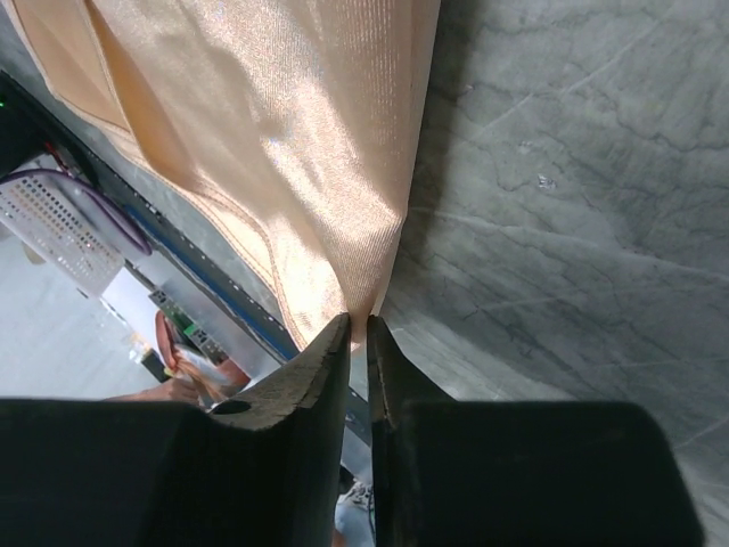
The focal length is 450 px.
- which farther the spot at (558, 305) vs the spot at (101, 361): spot at (101, 361)
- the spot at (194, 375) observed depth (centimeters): 104.5
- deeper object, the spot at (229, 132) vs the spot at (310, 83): spot at (229, 132)
